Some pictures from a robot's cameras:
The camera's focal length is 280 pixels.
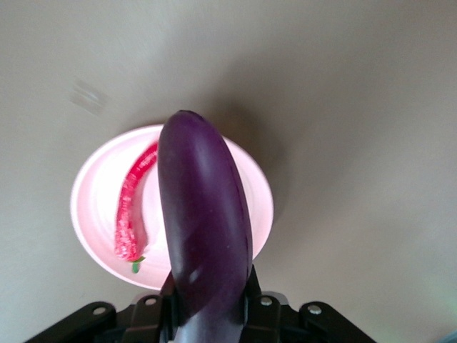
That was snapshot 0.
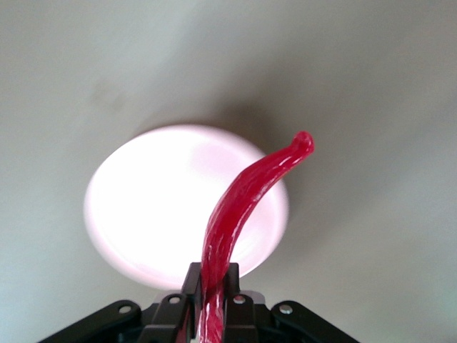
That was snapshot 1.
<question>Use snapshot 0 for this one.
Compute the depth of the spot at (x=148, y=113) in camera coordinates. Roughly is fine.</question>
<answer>Roughly 25cm from the viewpoint.</answer>
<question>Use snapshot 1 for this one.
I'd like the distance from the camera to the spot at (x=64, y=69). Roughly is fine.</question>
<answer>The spot at (x=64, y=69) sits about 24cm away.</answer>
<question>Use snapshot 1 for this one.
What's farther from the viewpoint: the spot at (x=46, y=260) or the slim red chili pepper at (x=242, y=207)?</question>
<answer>Farther: the spot at (x=46, y=260)</answer>
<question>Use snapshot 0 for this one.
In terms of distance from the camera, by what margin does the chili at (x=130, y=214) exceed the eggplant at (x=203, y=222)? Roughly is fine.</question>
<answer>By about 16cm.</answer>
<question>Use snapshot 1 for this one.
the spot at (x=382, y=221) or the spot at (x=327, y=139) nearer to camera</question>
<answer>The spot at (x=327, y=139), I think.</answer>
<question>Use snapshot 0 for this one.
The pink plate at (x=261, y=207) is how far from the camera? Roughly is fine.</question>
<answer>That's 29cm.</answer>
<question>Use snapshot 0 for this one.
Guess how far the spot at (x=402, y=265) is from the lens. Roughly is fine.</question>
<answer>I'd estimate 37cm.</answer>
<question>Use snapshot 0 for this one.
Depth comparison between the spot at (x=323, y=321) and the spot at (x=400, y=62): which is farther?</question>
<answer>I'd go with the spot at (x=400, y=62).</answer>
